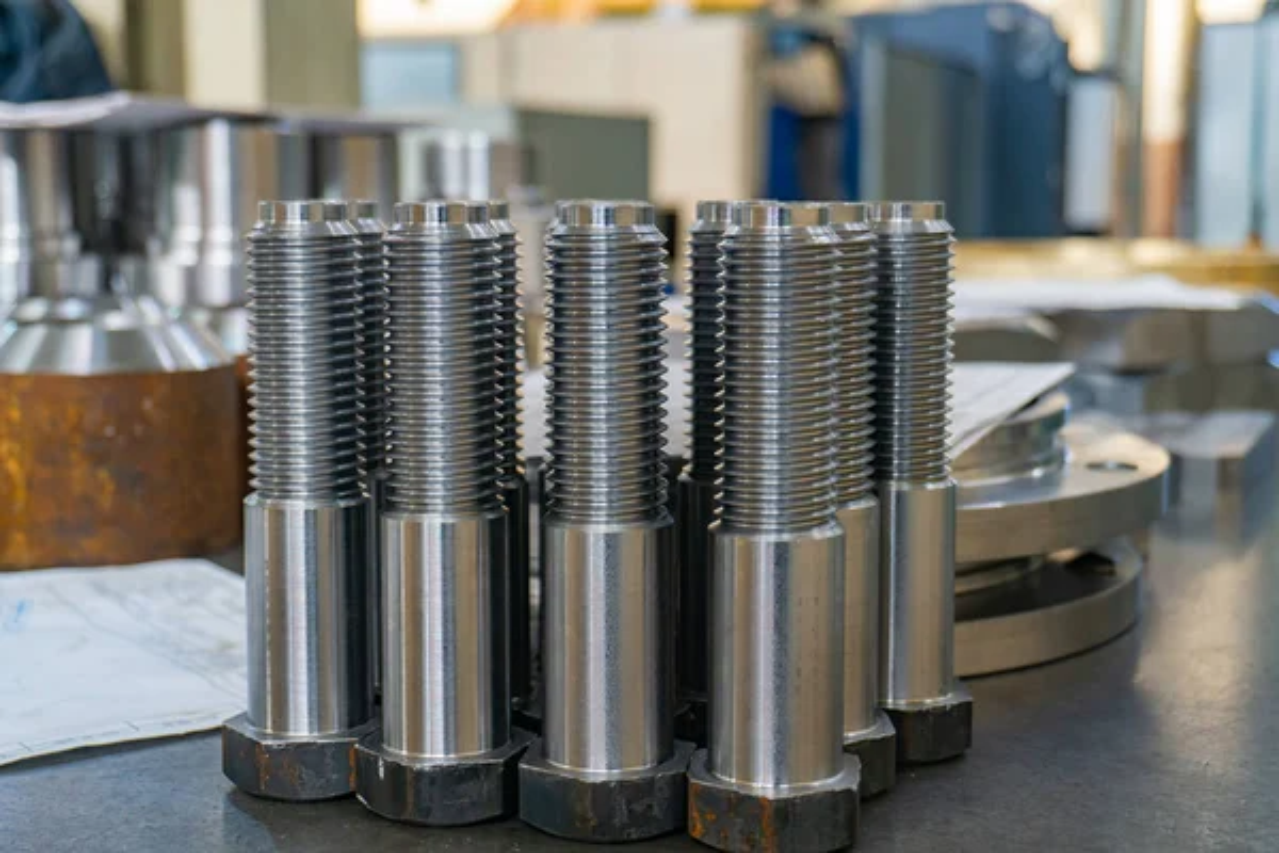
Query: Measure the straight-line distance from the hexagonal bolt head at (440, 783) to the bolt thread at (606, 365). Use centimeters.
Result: 13.2 centimetres
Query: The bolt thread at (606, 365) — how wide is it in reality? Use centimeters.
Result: 3.2 centimetres
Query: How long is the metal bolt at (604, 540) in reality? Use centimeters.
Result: 18.1 centimetres
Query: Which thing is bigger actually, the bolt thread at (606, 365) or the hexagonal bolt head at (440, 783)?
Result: The bolt thread
